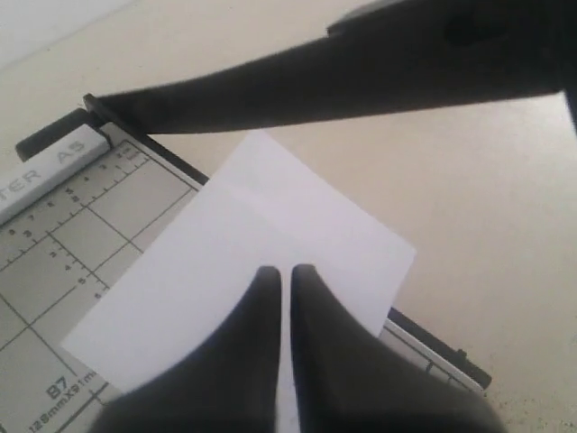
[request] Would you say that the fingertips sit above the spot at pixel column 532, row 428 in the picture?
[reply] Yes.
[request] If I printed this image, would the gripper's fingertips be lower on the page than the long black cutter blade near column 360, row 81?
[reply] Yes.
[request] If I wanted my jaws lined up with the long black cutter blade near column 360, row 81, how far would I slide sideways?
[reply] Looks like 19 millimeters right.
